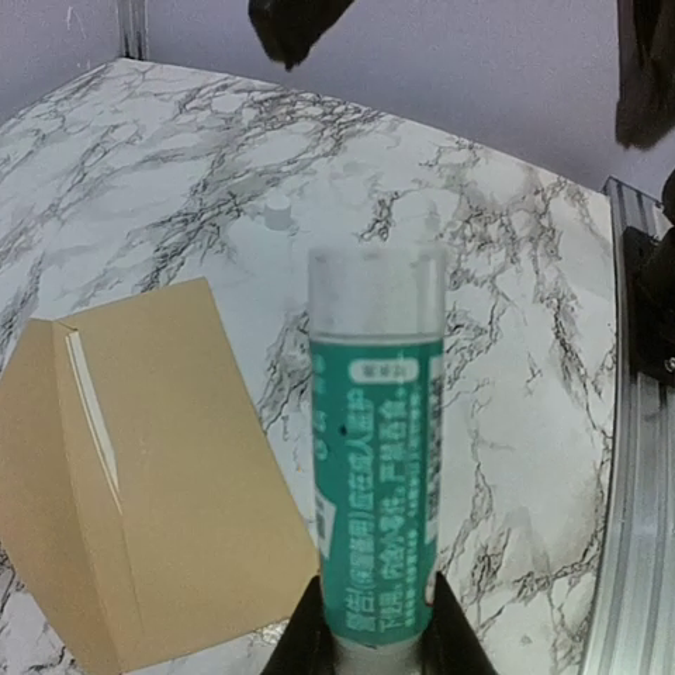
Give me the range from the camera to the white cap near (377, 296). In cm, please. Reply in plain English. The depth of the white cap near (377, 296) is 5.7 centimetres.
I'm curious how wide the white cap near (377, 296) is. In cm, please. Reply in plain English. The width of the white cap near (377, 296) is 1.1 centimetres.
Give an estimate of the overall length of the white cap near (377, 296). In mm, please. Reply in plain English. In the real world, the longest dimension of the white cap near (377, 296) is about 17 millimetres.
